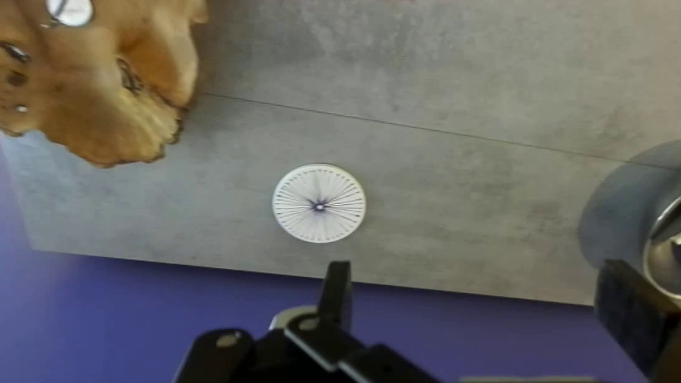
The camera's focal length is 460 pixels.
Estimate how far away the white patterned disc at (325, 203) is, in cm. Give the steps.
Real size ~ 10.6 cm
Endpoints: (272, 203), (365, 203)
Apparent size = 365 - 272 = 93 px
Depth = focal length * real size / apparent size = 460 * 10.6 / 93 = 52.4 cm
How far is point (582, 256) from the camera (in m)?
0.61
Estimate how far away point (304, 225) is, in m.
0.54
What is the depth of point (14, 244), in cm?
58.0
